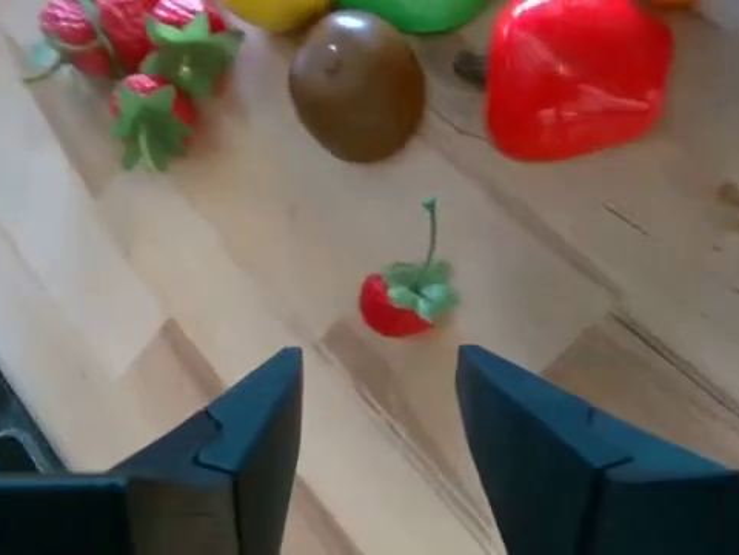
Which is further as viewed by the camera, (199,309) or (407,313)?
(199,309)

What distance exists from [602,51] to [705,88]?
0.127 feet

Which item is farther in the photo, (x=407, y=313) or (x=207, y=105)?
(x=207, y=105)

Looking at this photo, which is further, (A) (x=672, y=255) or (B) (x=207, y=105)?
(B) (x=207, y=105)

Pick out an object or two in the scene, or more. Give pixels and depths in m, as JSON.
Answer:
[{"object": "small red cherry", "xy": [401, 298], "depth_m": 0.167}]

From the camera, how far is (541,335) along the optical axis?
0.560 ft

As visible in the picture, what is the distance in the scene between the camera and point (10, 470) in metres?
0.208

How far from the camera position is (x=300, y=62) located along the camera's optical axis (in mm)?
166

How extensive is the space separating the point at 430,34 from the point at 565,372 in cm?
12.9

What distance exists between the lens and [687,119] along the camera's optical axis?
6.31 inches

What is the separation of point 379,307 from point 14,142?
8.63 inches

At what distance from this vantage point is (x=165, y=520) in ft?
0.127

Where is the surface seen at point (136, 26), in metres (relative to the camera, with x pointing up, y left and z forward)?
(0.101, 0.094, 0.194)

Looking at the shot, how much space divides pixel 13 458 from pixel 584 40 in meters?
0.276

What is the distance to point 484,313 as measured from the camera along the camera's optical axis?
0.579 feet

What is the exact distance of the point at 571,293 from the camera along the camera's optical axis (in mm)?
169

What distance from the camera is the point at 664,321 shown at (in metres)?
0.161

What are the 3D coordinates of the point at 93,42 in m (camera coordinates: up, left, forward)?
(0.100, 0.117, 0.203)
